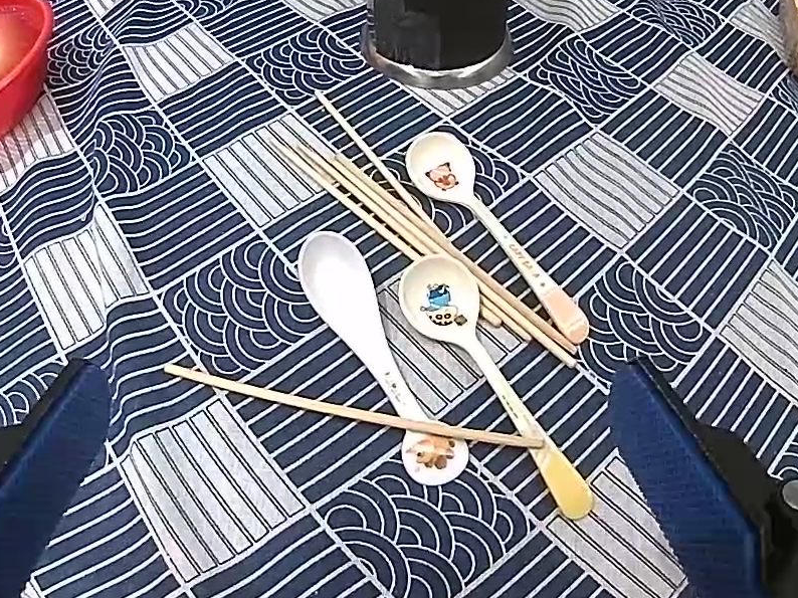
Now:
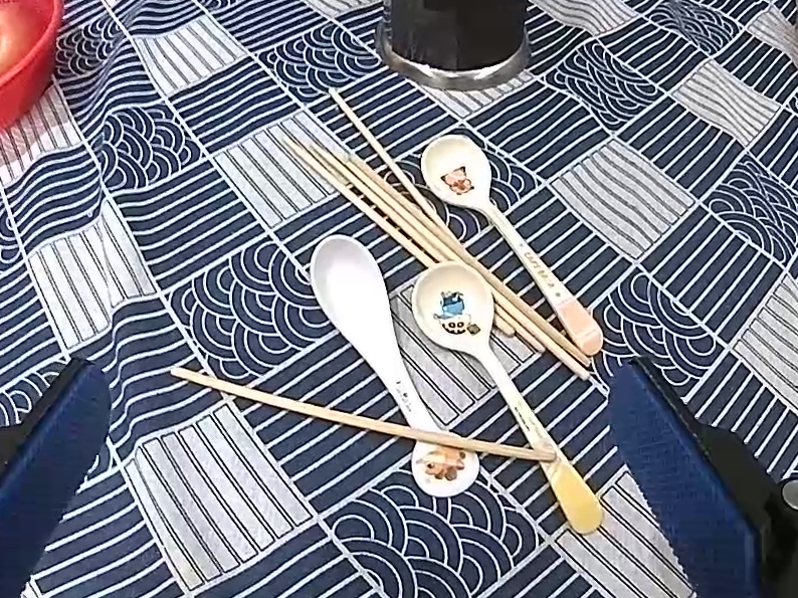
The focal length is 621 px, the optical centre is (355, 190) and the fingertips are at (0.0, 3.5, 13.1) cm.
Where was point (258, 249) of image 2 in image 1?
[248, 248]
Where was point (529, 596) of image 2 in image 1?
[521, 582]
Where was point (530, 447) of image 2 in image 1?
[519, 435]
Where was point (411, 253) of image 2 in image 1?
[397, 248]
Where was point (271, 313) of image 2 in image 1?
[262, 309]
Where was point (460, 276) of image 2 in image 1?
[446, 269]
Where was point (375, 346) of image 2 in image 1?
[363, 339]
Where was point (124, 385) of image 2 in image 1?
[118, 383]
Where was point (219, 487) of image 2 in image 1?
[213, 480]
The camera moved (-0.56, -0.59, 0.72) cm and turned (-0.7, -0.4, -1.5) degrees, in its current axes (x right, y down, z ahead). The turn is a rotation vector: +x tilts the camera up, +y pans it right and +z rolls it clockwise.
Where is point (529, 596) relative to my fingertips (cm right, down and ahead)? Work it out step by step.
Match in image 1: (521, 582)
Lens distortion: too large to triangulate
Depth by eye ~ 22.3 cm
Right of the camera ~ 7.7 cm
Down from the camera ~ 17.9 cm
Offset = (right, down, depth) - fingertips = (7.7, 17.9, 22.3) - (0.0, 3.5, 13.1) = (7.7, 14.4, 9.2) cm
Would the fingertips close on that exact spot? no
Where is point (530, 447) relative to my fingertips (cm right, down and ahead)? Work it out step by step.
Match in image 1: (519, 435)
Lens distortion: too large to triangulate
Depth by eye ~ 26.9 cm
Right of the camera ~ 8.3 cm
Down from the camera ~ 12.2 cm
Offset = (right, down, depth) - fingertips = (8.3, 12.2, 26.9) - (0.0, 3.5, 13.1) = (8.3, 8.7, 13.8) cm
Would the fingertips close on that exact spot? no
